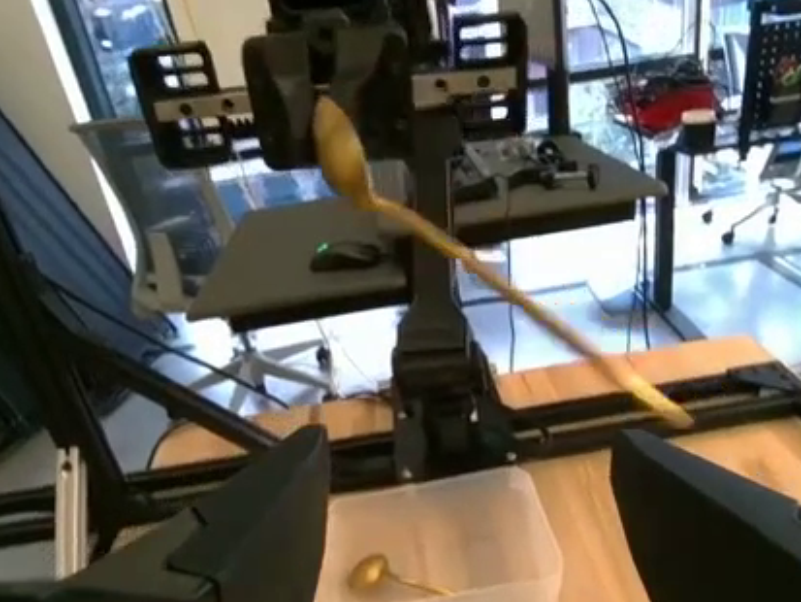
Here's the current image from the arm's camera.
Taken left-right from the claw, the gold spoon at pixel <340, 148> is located 43 millimetres left.
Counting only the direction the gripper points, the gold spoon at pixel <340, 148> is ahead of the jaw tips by 150 millimetres.
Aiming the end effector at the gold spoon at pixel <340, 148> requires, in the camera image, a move up.
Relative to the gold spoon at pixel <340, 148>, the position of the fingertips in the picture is lower.
